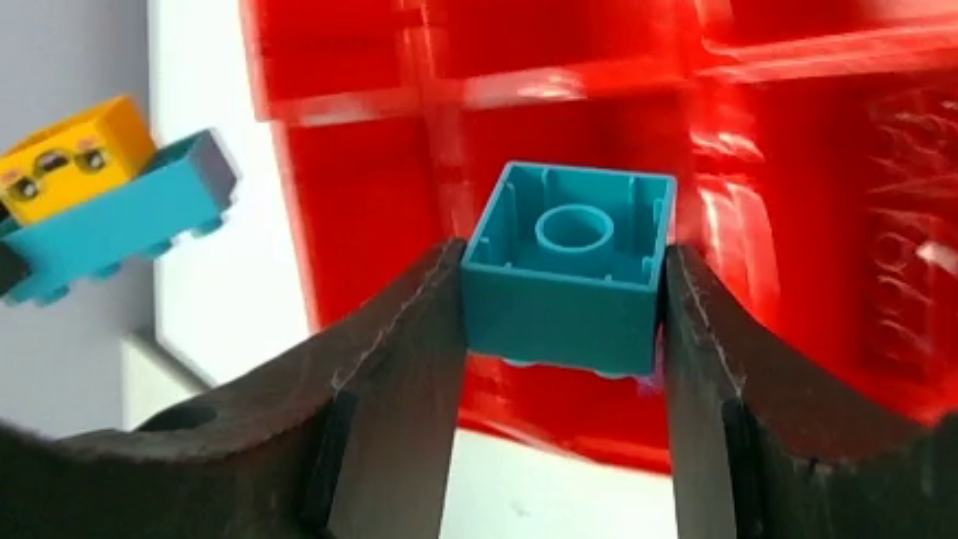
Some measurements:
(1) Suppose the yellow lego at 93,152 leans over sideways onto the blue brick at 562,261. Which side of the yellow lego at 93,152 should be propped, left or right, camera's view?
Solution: right
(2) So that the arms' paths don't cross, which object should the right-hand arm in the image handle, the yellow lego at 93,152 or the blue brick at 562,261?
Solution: the blue brick
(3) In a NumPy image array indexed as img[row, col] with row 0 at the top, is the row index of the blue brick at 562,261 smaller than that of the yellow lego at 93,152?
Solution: no
